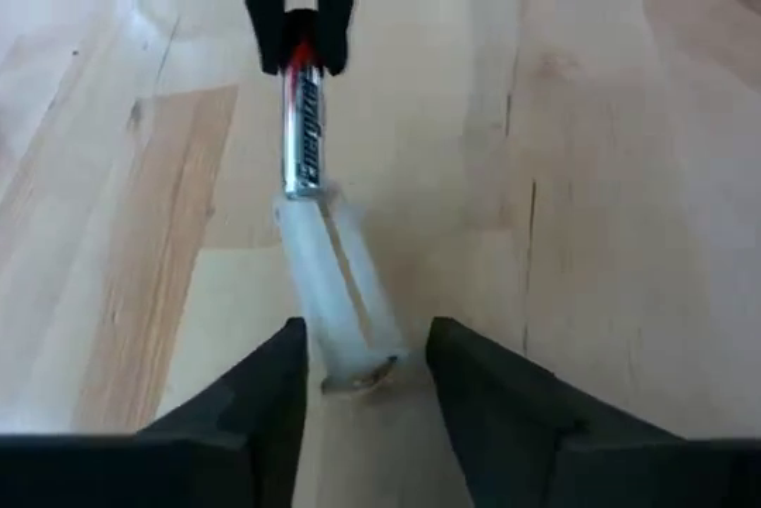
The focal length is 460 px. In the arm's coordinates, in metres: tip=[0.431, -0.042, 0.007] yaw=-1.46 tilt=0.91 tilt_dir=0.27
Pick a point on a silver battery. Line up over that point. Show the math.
Silver battery: pixel (303, 76)
Where the gripper would land: (373, 337)
Gap right in the picture ≈ -0.009 m
Gap up in the picture ≈ 0.047 m
Picture right, in the arm's axes = (cos(yaw), sin(yaw)) = (cos(-1.46), sin(-1.46)) = (0.111, -0.994)
Picture up, in the arm's axes = (-sin(yaw), cos(yaw)) = (0.994, 0.111)
Move = gap right · picture right + gap up · picture up = -0.009 · (0.111, -0.994) + 0.047 · (0.994, 0.111) = (0.046, 0.014) m
Target = tip + move = (0.431, -0.042) + (0.046, 0.014) = (0.477, -0.028) m
Length of the move = √(0.046² + 0.014²) = 0.048 m
Already lined up (within 0.02 m)? 0.048 ≥ 0.02, so no
